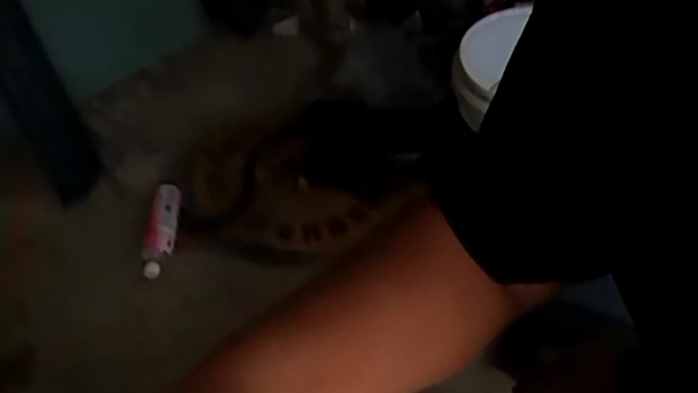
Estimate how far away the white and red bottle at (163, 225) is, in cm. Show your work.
Opposite edges: (170, 183), (152, 279)
Actual size: about 21.0 cm
Size in pixels = sqrt((170 - 152)^2 + (279 - 183)^2) = 98 px
Focal length: about 680 px
Depth = focal length * actual size / size in pixels = 680 * 21.0 / 98 = 145.7 cm
